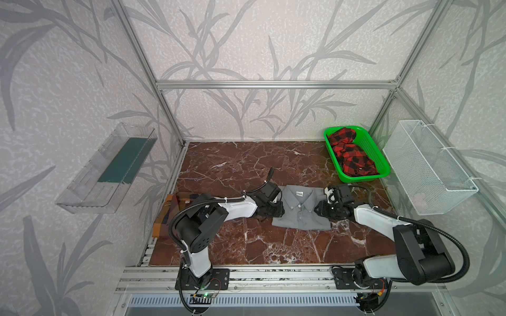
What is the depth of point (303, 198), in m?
0.952
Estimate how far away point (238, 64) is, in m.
0.919
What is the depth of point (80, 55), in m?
0.601
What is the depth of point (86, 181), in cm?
62.3
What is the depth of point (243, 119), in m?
1.168
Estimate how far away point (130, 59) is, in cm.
82.0
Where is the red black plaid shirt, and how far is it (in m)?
(354, 161), 1.067 m
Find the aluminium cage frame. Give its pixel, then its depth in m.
(161, 85), 0.962 m
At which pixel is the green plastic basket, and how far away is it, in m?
(363, 139), 1.182 m
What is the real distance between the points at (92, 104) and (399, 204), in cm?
137.3
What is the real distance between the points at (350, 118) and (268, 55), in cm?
62.2
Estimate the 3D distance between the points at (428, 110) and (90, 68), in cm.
128.1
